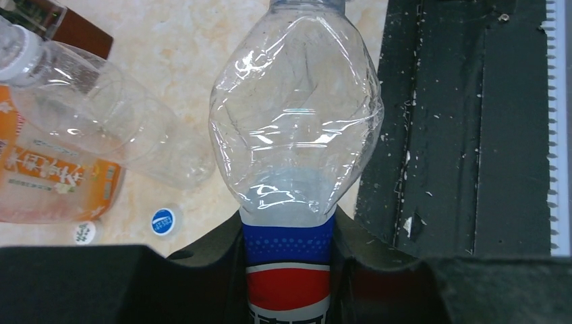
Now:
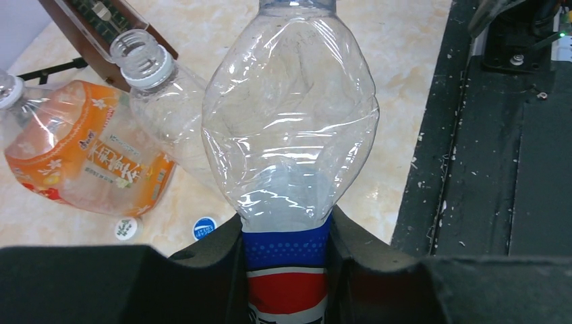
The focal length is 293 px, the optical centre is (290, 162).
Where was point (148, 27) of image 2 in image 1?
[67, 11]
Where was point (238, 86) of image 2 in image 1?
moved
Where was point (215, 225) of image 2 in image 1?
[173, 216]
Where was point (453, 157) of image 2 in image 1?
[414, 102]
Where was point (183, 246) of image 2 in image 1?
[146, 241]
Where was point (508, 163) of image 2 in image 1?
[472, 100]
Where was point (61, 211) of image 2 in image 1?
[18, 226]
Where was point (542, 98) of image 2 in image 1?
[504, 20]
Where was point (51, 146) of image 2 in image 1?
out of view
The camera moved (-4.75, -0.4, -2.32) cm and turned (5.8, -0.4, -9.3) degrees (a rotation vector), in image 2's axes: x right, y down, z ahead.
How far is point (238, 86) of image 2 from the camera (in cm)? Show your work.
Match in image 1: it moved, so can't triangulate
Depth by eye ≈ 9.2 cm
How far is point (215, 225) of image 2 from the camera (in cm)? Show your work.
Match in image 1: (173, 216)
Lens distortion: small
Without the rotation = (173, 216) rotated by (-5.8, 0.4, 9.3) degrees = (163, 227)
Shift in x = 163 - 215 = -52 px
Pixels from centre = 163 - 290 = -127 px
Depth = (focal length · move right - pixels from centre · move ahead) / shift = (293 · (-4.75) - (-127) · (-2.32)) / (-52) = (-1391.75 - 294.64) / (-52) = -1686.39 / (-52) = 32.4 cm
